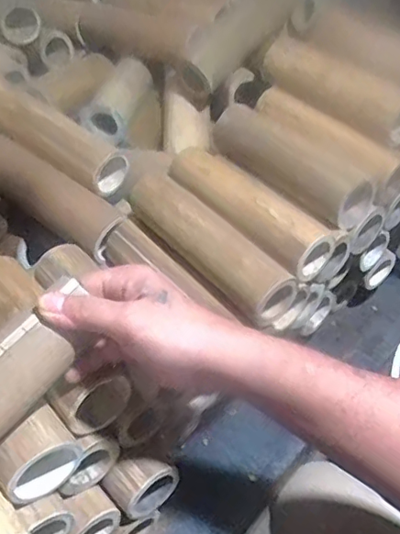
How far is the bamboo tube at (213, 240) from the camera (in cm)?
46.8
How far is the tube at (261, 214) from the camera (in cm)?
49.4
